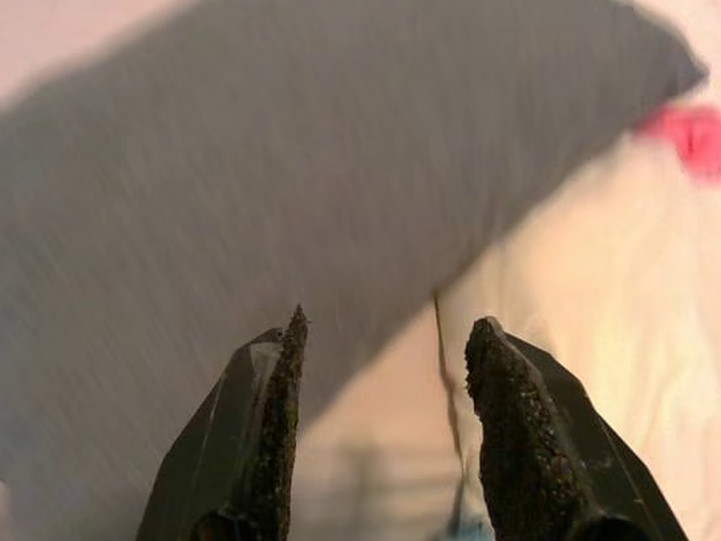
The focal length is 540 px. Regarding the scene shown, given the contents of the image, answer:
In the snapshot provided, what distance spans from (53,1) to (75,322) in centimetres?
37.8

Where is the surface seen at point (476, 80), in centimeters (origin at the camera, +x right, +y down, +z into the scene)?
(5.7, -9.4, 26.8)

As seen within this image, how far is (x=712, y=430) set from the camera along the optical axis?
266 millimetres

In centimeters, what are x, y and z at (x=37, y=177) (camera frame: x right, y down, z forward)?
(-14.1, -4.1, 22.8)

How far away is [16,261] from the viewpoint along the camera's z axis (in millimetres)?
216

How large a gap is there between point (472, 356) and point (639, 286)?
0.224 m

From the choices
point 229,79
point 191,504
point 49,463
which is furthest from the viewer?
point 229,79

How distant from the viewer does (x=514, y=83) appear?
27.3 centimetres

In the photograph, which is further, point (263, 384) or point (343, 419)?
point (343, 419)

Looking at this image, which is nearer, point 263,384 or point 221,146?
point 263,384

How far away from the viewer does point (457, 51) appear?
27.2cm

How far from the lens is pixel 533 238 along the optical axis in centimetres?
30.7

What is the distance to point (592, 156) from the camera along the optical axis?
31.4cm

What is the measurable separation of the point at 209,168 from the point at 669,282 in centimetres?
25.1

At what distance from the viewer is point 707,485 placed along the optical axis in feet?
0.846

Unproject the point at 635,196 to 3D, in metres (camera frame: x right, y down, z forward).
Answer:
(0.165, -0.045, 0.331)

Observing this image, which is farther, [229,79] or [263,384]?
[229,79]

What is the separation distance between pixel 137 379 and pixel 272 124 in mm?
125

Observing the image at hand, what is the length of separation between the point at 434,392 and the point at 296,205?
0.135 meters

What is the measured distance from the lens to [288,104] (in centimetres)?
24.9

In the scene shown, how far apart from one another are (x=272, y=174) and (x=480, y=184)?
0.328ft

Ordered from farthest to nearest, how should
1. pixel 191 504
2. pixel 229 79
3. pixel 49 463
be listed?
pixel 229 79
pixel 49 463
pixel 191 504

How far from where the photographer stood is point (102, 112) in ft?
0.798
